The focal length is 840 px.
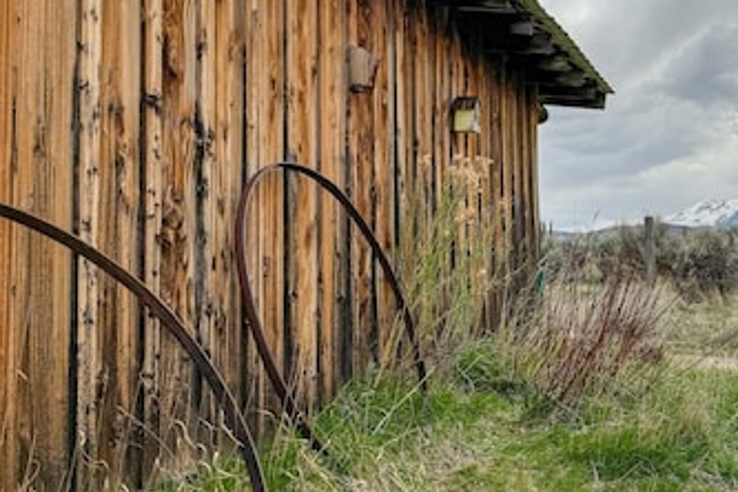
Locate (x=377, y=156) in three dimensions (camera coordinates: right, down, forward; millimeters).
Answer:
(49, -474, 4388)

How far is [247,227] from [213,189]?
25cm

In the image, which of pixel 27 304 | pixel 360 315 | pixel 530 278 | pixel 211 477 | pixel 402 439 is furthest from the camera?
pixel 530 278

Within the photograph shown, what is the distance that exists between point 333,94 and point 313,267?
82cm

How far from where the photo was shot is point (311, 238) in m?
3.71

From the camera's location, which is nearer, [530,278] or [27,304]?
[27,304]

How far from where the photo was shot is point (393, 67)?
461 centimetres

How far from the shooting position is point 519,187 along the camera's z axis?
23.9 feet

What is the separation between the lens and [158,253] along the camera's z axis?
269 centimetres

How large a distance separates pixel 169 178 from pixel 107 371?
2.08 feet

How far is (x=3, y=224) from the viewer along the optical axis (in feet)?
6.93

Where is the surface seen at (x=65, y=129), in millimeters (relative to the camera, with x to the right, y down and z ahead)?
(-809, -315, 2291)

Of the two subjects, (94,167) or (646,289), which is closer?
(94,167)

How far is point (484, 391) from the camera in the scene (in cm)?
426

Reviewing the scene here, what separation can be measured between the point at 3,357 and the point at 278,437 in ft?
3.28

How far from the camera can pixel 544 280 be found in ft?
22.2

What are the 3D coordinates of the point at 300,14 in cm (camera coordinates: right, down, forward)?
(-29, -100, 359)

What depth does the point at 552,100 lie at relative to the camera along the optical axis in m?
8.60

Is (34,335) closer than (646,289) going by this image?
Yes

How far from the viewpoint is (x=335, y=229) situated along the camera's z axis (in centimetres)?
395

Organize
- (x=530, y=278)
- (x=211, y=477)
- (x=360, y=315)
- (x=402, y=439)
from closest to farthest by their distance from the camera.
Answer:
(x=211, y=477)
(x=402, y=439)
(x=360, y=315)
(x=530, y=278)

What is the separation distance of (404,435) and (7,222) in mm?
1728

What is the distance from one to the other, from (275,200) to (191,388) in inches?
35.4
